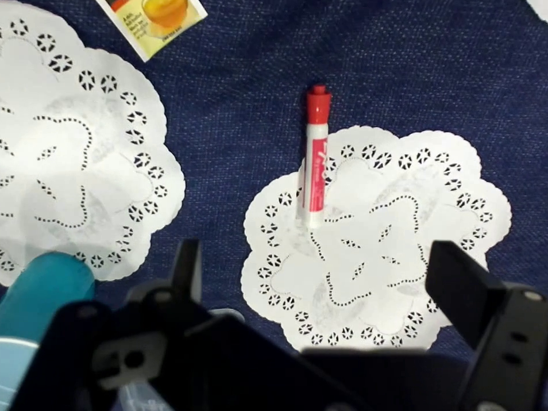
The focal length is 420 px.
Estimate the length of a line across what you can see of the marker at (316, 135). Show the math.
Real span ≈ 11.7 cm
Endpoints: (313, 228), (319, 84)
Span in pixels = √((319 − 313)² + (228 − 84)²) = 144 px
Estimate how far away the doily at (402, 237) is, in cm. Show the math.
Real span ≈ 23.8 cm
Endpoints: (246, 237), (502, 237)
Span in pixels = 502 − 246 = 256 px
Depth = focal length × real span / span in pixels = 420 × 23.8 / 256 = 39.0 cm
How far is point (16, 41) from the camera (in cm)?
28.3
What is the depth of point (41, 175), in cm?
33.0
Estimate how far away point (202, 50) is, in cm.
29.4
